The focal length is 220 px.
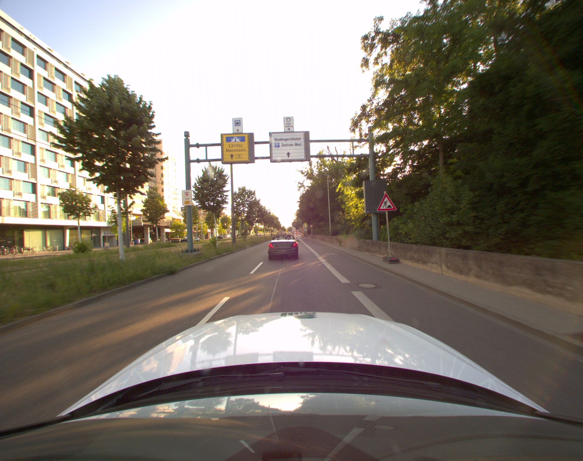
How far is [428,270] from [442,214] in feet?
6.85

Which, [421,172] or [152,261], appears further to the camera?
[421,172]

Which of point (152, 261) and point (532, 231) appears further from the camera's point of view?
point (152, 261)

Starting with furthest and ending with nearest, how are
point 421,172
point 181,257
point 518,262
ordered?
point 421,172 > point 181,257 > point 518,262

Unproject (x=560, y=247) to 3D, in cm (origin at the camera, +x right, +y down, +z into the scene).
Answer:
(579, 40, 476)

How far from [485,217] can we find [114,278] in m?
11.1

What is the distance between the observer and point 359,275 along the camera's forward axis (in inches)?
291

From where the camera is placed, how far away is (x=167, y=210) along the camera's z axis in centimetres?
2813

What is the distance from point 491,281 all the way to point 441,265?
63.7 inches

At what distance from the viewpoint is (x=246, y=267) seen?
9.58 meters

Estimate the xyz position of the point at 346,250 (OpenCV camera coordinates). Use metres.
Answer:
(3.59, 1.48, 15.29)

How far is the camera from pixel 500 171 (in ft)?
19.3

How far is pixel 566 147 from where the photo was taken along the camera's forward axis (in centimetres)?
478

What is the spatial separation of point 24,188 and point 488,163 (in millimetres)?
50663

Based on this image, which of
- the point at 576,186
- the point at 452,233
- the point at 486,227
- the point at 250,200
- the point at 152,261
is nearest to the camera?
the point at 576,186

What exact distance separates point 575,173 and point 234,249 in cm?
1793

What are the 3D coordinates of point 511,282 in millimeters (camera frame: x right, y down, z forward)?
(4356, 1060, 4393)

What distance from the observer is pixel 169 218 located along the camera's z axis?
79.2 metres

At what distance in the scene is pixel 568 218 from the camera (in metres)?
4.44

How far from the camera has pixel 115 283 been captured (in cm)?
611

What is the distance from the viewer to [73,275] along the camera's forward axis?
5873mm

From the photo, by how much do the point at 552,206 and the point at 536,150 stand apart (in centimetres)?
134

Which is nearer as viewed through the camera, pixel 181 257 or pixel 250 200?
pixel 181 257
